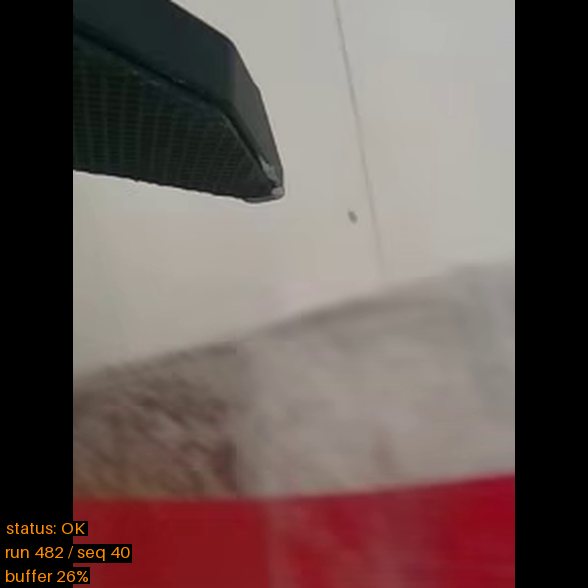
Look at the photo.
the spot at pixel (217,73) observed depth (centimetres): 7.8
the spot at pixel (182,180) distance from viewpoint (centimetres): 9.9
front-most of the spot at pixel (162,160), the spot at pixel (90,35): spot at pixel (90,35)
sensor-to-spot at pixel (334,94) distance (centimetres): 23.4
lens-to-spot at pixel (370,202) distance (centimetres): 23.3
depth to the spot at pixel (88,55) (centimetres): 6.6
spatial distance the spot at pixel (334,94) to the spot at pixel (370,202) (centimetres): 3.2
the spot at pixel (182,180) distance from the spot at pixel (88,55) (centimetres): 3.3
